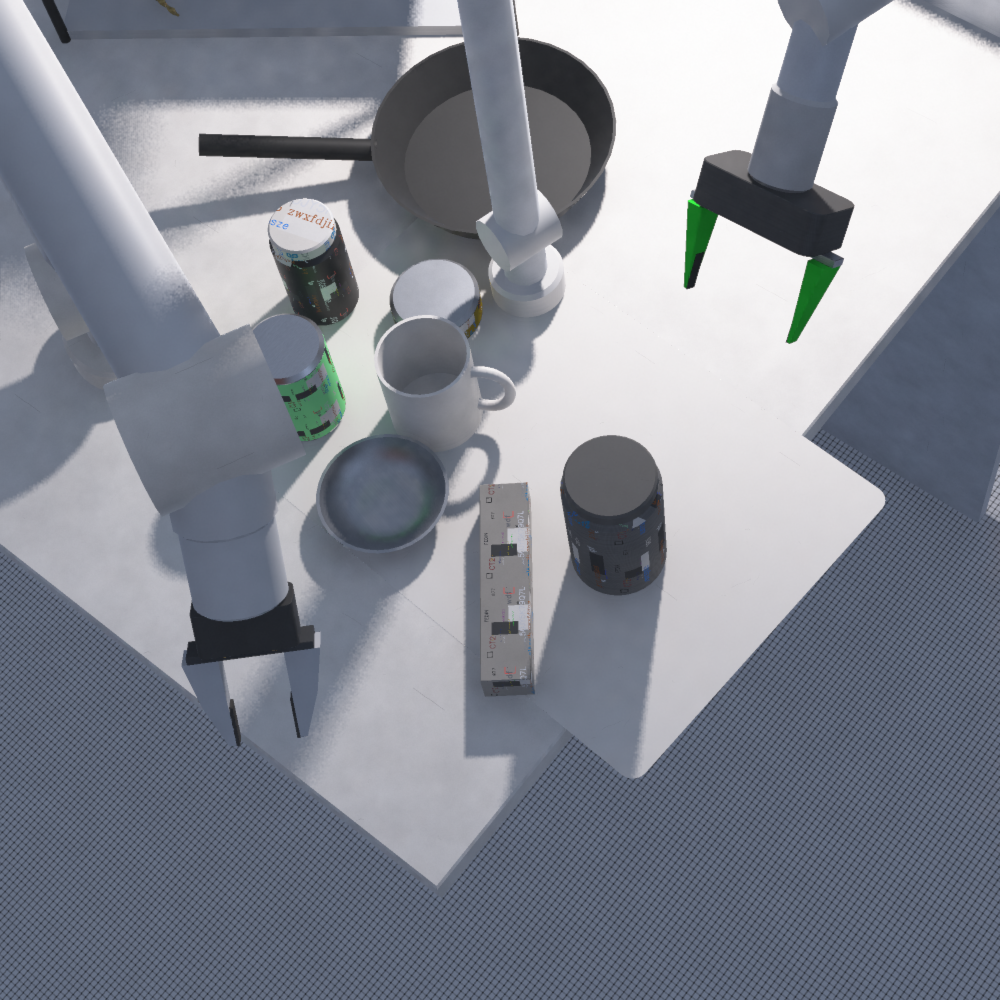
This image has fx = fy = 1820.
(1) Is the box at pixel (506, 590) nearer than 3 meters to the camera or not?
[a] Yes [b] No
Solution: a
(2) What's the depth of the jar at pixel (614, 514) in this frame?
[a] 0.86 meters [b] 0.51 meters [c] 1.44 meters
Solution: c
(3) Please give distance of point (406, 183) from the can at pixel (302, 373).
[a] 0.07 meters [b] 0.64 meters [c] 0.14 meters [d] 0.30 meters
Solution: d
(4) Range to the can at pixel (302, 373)?
[a] 2.70 meters [b] 4.59 meters [c] 7.83 meters [d] 1.58 meters
Solution: d
(5) Need to know if point (605, 921) is further from the camera than point (411, 447).
[a] Yes [b] No
Solution: a
(6) Say which is nearer to the lens: point (785, 620) or point (510, 526).
[a] point (785, 620) [b] point (510, 526)
Solution: b
(7) What's the distance to point (152, 597) from the camera position?
[a] 1.62 meters [b] 2.97 meters
Solution: a
